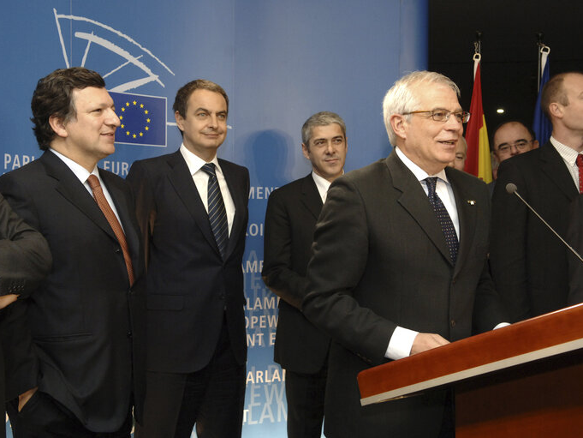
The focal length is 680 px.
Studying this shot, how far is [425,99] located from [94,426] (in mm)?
1497

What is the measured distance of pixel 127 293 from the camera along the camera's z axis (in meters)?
2.39

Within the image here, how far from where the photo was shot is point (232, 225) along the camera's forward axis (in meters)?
3.15

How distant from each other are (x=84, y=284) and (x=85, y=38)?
1628mm

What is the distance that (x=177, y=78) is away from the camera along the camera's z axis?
12.1 feet

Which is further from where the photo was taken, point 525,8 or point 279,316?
point 525,8

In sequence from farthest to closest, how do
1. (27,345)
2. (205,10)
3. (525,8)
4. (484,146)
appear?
1. (525,8)
2. (484,146)
3. (205,10)
4. (27,345)

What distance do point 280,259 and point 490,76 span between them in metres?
6.72

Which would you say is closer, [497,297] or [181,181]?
[497,297]

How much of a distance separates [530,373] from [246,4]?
310 centimetres

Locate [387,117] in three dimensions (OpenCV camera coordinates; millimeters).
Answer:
(312, -329, 2218)

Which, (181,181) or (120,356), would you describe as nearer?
(120,356)

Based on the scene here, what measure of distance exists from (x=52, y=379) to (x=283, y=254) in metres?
1.57

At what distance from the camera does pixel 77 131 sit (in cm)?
245

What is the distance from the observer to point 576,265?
8.96 ft

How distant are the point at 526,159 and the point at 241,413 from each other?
1.89 m

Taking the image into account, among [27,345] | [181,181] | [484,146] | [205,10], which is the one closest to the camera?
[27,345]

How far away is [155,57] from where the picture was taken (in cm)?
364

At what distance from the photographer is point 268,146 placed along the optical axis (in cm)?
401

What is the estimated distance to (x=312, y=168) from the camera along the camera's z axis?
4142 millimetres

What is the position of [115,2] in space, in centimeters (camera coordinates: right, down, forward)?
(-91, -112, 351)

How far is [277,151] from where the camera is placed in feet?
13.2

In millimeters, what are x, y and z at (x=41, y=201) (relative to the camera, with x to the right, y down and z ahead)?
(-836, -60, 2270)
